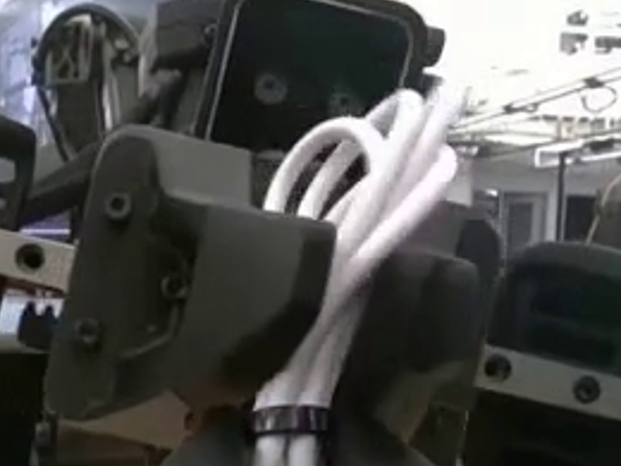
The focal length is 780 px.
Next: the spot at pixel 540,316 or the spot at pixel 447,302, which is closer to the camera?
It's the spot at pixel 447,302.

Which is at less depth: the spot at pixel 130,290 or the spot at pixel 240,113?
the spot at pixel 130,290

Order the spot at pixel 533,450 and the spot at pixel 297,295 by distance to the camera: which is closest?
The spot at pixel 297,295.

